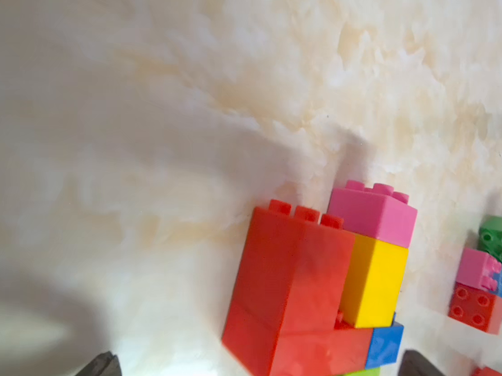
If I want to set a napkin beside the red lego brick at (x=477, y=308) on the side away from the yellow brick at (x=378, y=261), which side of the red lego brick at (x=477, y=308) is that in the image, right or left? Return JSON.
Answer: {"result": "right"}
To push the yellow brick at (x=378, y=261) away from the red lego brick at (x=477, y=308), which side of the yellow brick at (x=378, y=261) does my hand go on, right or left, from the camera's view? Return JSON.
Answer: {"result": "right"}
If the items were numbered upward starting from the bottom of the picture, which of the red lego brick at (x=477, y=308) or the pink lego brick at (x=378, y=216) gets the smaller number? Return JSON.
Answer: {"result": "the red lego brick"}
